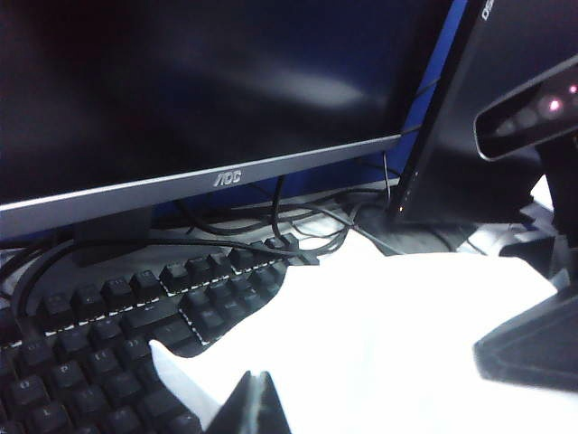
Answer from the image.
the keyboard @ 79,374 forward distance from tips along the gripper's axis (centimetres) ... 8.9
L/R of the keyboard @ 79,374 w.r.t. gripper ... left
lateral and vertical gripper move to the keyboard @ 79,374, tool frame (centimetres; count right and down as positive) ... [-11.0, 10.4]
